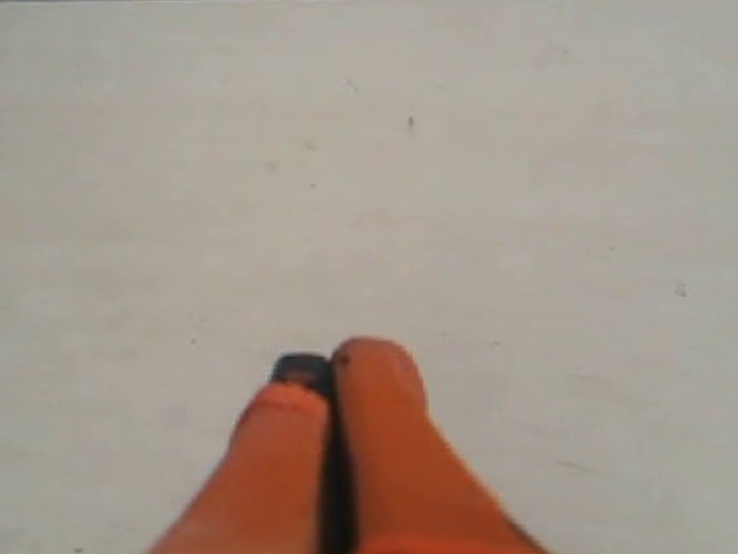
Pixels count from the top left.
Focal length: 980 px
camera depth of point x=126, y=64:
50.1 centimeters
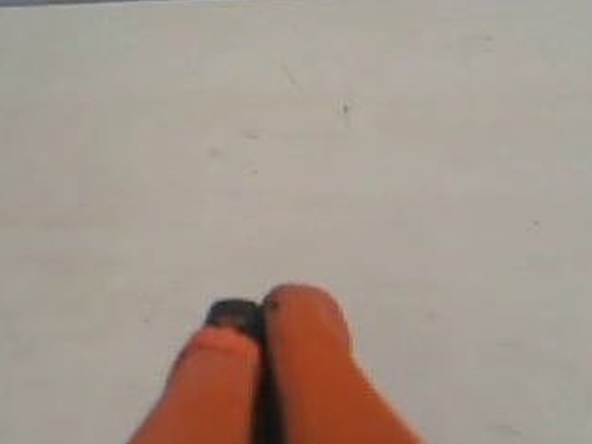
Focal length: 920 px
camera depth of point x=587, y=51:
45.9 centimeters
